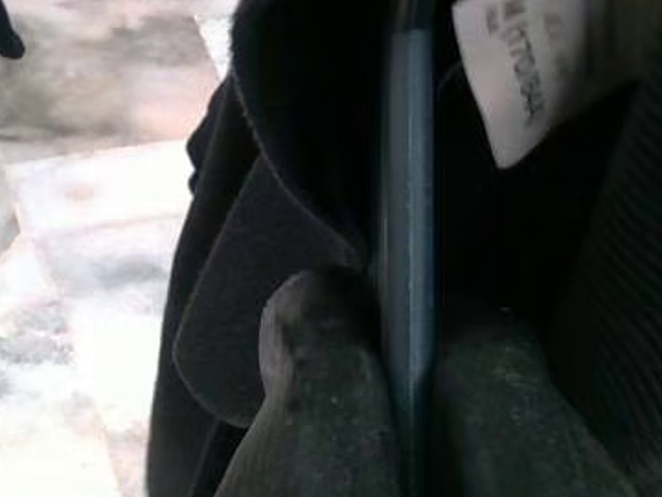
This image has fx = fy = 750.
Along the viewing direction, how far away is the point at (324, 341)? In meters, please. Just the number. 0.074
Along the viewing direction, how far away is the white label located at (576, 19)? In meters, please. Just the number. 0.076
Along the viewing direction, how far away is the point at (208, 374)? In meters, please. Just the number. 0.128
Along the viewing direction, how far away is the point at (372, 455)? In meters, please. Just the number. 0.059
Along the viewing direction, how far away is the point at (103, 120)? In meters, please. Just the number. 1.037
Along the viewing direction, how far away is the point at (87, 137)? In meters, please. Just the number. 1.021
